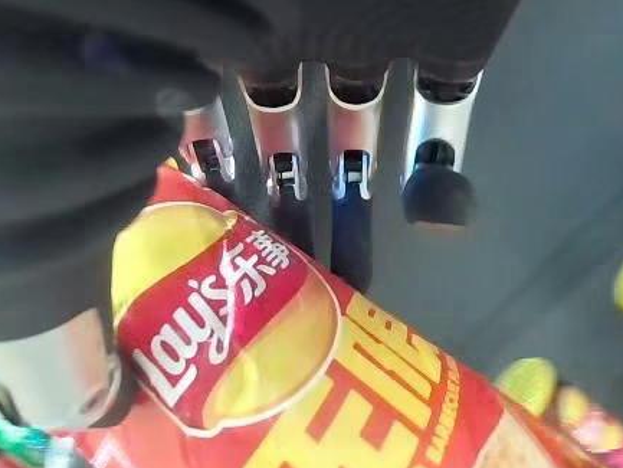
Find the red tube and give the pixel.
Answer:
(333, 411)

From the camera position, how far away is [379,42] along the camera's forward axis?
7.1cm

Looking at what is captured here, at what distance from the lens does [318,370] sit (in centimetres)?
12.0

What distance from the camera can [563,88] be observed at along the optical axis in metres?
0.358

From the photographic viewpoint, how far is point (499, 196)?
0.417 m

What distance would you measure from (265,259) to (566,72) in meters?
0.339

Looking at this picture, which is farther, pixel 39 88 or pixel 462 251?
pixel 462 251

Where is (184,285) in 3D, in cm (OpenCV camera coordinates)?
(-3.4, 1.4, 12.5)

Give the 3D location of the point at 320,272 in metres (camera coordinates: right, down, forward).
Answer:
(0.003, 0.011, 0.134)

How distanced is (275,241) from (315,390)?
4.4 cm

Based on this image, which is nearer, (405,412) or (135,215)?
(135,215)

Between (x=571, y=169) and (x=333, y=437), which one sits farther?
(x=571, y=169)

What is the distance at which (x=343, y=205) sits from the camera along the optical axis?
0.489ft

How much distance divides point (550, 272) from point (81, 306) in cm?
43.2

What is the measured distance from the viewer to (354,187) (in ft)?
0.476

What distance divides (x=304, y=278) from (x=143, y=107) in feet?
0.239

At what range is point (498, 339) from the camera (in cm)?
47.9

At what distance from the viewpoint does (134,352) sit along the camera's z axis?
11.6cm
